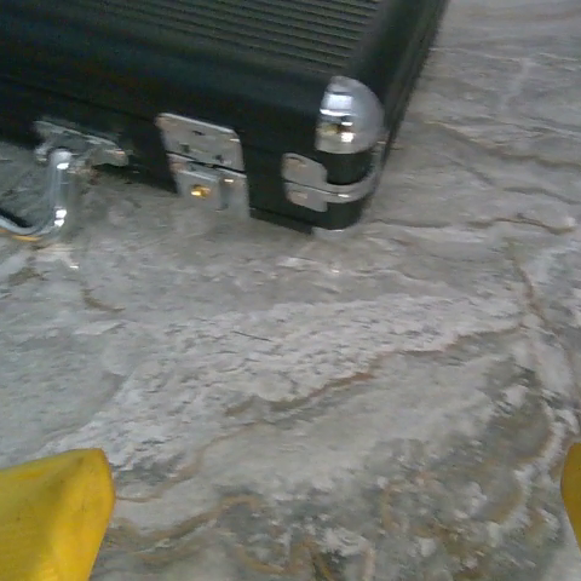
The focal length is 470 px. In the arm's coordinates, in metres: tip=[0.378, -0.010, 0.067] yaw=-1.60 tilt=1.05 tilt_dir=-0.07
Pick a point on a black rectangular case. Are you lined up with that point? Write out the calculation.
Black rectangular case: pixel (187, 73)
Spot straight below the gripper: (329, 514)
Offset right in the picture ≈ -0.043 m
Offset up in the picture ≈ 0.107 m
Picture right, in the arm's axes = (cos(yaw), sin(yaw)) = (cos(-1.60), sin(-1.60)) = (-0.029, -1.000)
Picture up, in the arm's axes = (-sin(yaw), cos(yaw)) = (1.000, -0.029)
Move = offset right * picture right + offset up * picture up = -0.043 * (-0.029, -1.000) + 0.107 * (1.000, -0.029) = (0.108, 0.040) m
New position = tip + move = (0.378, -0.010) + (0.108, 0.040) = (0.486, 0.030) m
Length of the move = sqrt(0.108^2 + 0.040^2) = 0.115 m
Lined up (within 0.02 m)? 0.115 >= 0.02, so no
